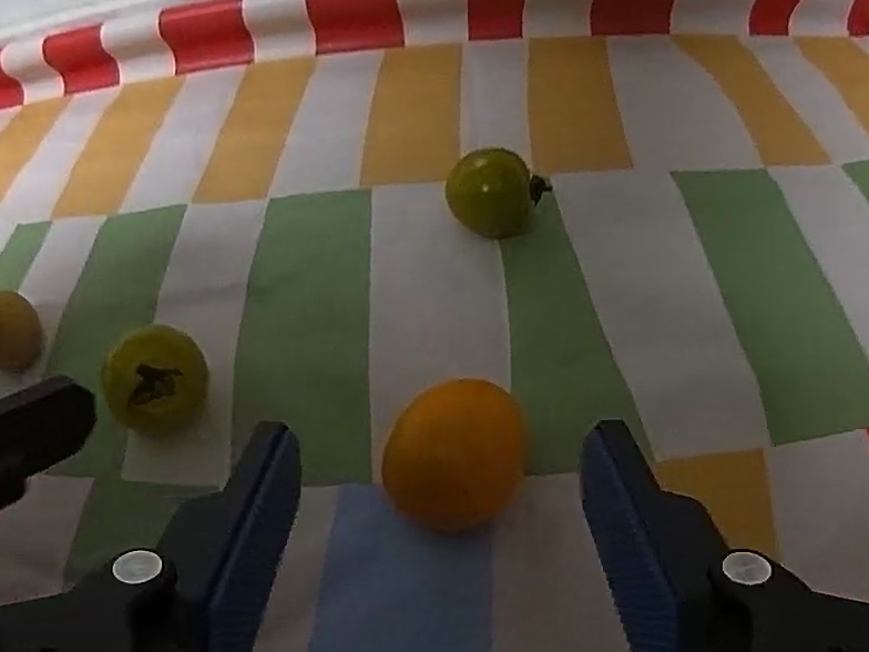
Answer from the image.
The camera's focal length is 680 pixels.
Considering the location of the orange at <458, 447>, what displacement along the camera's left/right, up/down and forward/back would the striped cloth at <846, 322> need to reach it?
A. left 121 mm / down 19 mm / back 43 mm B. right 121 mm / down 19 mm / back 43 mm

A. left 121 mm / down 19 mm / back 43 mm

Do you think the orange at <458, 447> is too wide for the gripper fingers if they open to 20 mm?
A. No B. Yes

B. Yes

